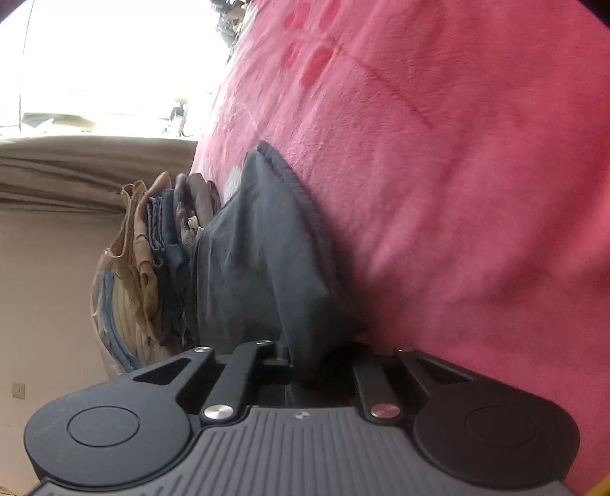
Looking at this photo, is the spot at pixel x=315, y=176 farther from the camera than the spot at pixel x=171, y=248? (Y/N)
N
The spot at pixel x=365, y=141 further away than the spot at pixel x=269, y=355? (Y/N)
Y
How far away does the spot at pixel x=491, y=44 sit from the point where this was shot? No need to be exact.
9 centimetres from the camera.
Depth to the spot at pixel x=471, y=243, please. No need to be exact.
Approximately 10 centimetres.
